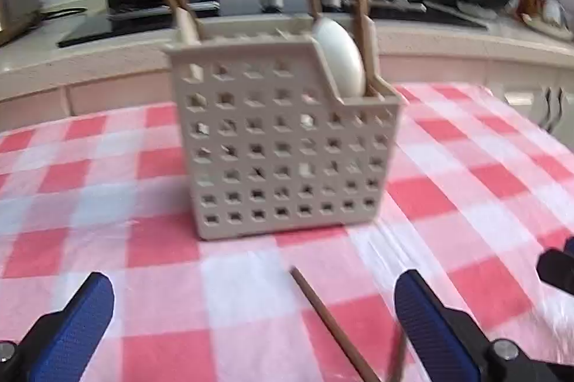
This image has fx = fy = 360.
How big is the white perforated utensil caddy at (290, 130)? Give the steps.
Physical span ≈ 16.0 cm
Edge pixels: (278, 19), (302, 228)
Span in the image = √((302 − 278)² + (228 − 19)²) = 210 px
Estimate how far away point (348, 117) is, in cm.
21.9
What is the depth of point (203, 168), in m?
0.23
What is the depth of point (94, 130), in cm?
43.7
